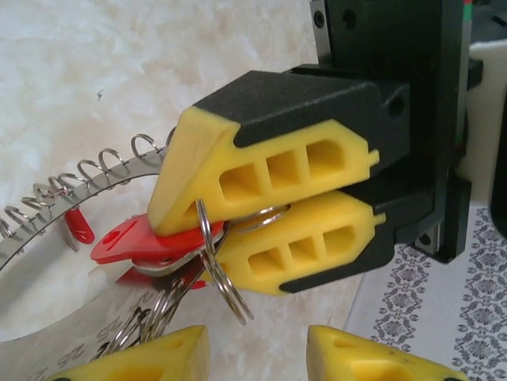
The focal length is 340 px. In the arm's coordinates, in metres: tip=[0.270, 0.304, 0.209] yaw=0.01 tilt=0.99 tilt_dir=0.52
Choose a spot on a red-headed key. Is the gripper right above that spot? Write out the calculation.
Red-headed key: pixel (127, 245)
Spot straight below the gripper: (6, 266)
Error right in the image: about -0.018 m (measured in the arm's xy plane; from this camera angle, the point appears right of the landing spot)
Error up in the image: about 0.026 m
Image right, in the arm's axes = (cos(yaw), sin(yaw)) = (cos(0.01), sin(0.01)) = (1.000, 0.010)
Image up, in the arm's axes = (-sin(yaw), cos(yaw)) = (-0.010, 1.000)
Move = error right * image right + error up * image up = -0.018 * (1.000, 0.010) + 0.026 * (-0.010, 1.000) = (-0.018, 0.026) m
Goal = tip + move = (0.270, 0.304) + (-0.018, 0.026) = (0.252, 0.330) m
Distance to move = sqrt((-0.018)^2 + 0.026^2) = 0.032 m
Lined up (within 0.02 m)? 0.032 >= 0.02, so no
